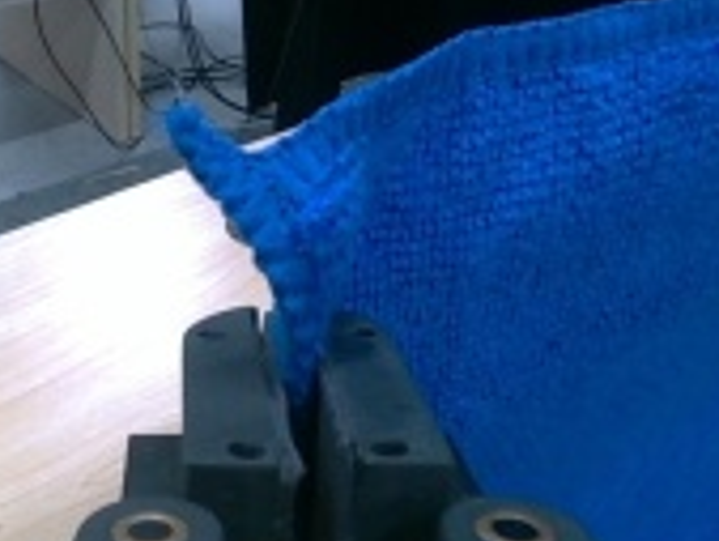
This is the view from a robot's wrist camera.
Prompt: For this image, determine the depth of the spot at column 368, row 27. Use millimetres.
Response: 1670 millimetres

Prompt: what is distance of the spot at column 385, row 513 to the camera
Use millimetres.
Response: 78 millimetres

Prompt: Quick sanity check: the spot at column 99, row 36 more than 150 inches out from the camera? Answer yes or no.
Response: no

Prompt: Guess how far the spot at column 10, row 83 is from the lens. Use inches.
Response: 78.1 inches

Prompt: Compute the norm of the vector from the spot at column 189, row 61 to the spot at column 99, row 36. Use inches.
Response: 11.9 inches

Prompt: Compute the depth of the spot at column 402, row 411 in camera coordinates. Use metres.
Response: 0.087 metres

